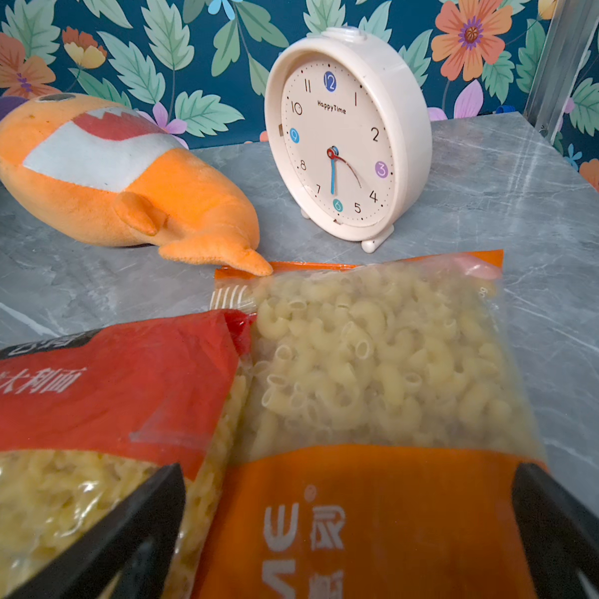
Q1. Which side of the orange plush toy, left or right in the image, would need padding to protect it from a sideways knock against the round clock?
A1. Right.

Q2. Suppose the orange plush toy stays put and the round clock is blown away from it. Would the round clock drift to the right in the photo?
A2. Yes.

